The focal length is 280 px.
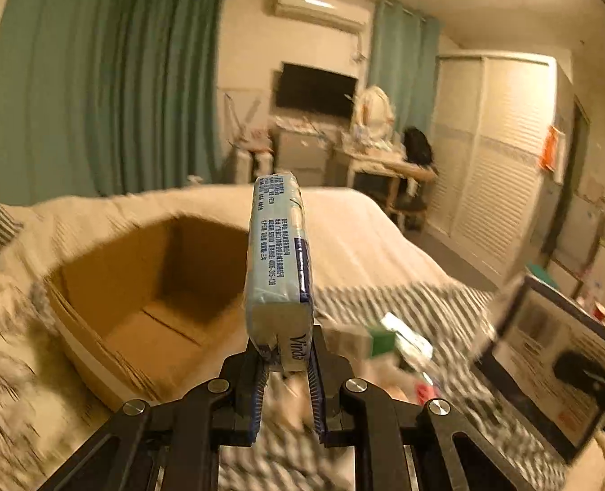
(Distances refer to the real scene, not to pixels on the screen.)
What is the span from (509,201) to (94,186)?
11.036 feet

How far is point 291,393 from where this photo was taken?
28.2 centimetres

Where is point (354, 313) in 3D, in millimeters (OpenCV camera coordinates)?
(95, 122, 482)

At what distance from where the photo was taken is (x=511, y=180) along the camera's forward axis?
5.834 feet

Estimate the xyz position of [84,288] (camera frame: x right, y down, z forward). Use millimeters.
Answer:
(-297, 54, 288)

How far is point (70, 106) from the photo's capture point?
1090mm

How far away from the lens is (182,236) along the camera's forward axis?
435 millimetres

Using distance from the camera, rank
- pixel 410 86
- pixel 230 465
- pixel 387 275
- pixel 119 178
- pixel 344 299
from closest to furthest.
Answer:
pixel 230 465 → pixel 344 299 → pixel 387 275 → pixel 119 178 → pixel 410 86

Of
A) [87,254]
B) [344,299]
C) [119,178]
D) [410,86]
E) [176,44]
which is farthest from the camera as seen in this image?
[410,86]

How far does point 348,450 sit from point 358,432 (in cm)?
27.0

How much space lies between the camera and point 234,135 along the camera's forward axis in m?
2.265

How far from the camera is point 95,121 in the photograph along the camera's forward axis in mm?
1477

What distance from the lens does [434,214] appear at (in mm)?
2739

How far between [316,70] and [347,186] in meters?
1.122

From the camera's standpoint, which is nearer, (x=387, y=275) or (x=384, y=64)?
(x=387, y=275)

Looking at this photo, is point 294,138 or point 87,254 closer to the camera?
point 87,254

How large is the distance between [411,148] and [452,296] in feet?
8.091

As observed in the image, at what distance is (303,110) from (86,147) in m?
1.842

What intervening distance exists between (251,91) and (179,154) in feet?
2.787

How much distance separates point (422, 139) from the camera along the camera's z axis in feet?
8.442

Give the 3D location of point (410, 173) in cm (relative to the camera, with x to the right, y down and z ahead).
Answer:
(78.2, -52.7, 184.3)

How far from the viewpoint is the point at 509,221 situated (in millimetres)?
1827

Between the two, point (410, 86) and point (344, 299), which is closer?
point (344, 299)
